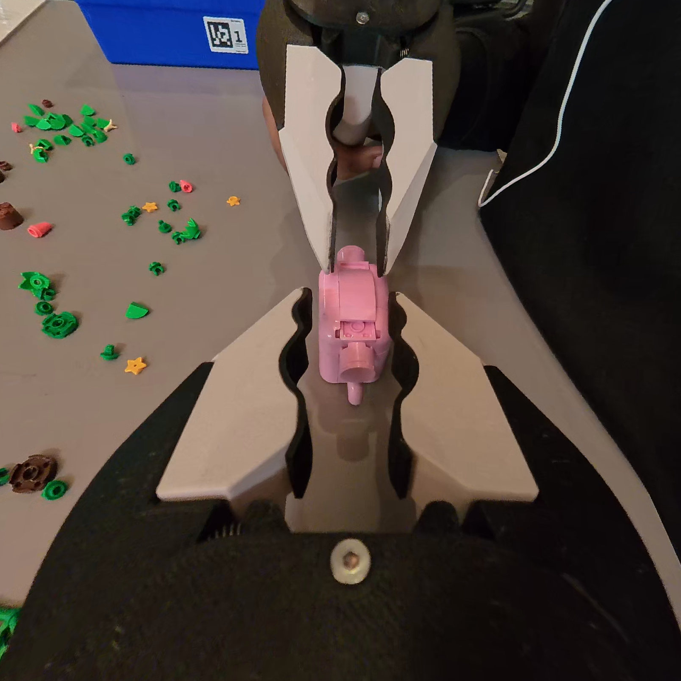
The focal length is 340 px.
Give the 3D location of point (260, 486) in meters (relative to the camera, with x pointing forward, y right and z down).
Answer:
(0.067, -0.015, 0.028)

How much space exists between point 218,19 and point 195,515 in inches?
18.59

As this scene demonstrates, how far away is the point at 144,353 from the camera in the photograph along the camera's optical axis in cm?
19.7

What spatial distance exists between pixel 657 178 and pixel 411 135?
12.0 centimetres

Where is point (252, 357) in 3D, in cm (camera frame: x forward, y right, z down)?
(9.7, -2.4, 0.5)

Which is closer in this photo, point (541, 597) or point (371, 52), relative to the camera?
point (541, 597)

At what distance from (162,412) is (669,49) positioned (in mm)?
241

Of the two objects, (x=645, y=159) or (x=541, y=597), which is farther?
(x=645, y=159)

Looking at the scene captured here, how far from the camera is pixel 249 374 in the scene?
0.091 metres

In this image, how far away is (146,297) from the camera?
0.714 feet

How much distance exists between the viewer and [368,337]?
152mm

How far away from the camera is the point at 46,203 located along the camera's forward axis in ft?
0.847

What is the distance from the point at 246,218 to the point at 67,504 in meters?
0.198

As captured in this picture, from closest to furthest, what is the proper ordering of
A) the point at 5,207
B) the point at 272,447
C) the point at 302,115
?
the point at 272,447
the point at 302,115
the point at 5,207

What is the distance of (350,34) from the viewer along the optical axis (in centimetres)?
15.3

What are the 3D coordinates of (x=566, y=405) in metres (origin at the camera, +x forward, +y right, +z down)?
(0.189, 0.128, 0.036)

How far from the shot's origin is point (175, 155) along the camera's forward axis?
0.975 feet

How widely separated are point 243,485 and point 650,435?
0.646 ft

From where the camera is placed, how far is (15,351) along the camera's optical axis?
19.5 cm

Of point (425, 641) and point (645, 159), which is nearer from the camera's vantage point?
point (425, 641)

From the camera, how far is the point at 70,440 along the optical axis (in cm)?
17.1

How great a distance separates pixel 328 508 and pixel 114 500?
0.365ft

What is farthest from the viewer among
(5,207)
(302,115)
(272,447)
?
(5,207)
